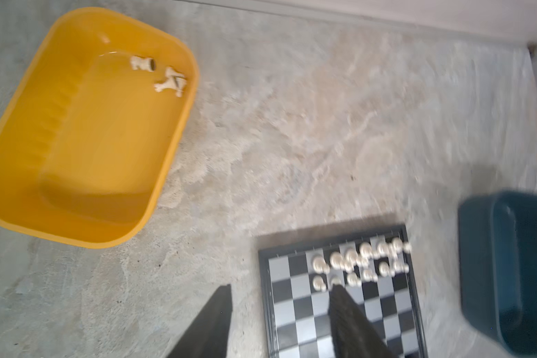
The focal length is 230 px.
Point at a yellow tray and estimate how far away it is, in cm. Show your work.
Position in the image: (32, 122)
Edges: (45, 238), (131, 18)
Size in pixels = sqrt((131 - 45)**2 + (238 - 18)**2) = 236 px
Actual size ~ 24.5 cm
Depth = focal length * actual size / size in pixels = 230 * 24.5 / 236 = 23.9 cm
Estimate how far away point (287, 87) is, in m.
0.392
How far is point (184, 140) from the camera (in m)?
0.338
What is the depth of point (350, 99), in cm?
42.0
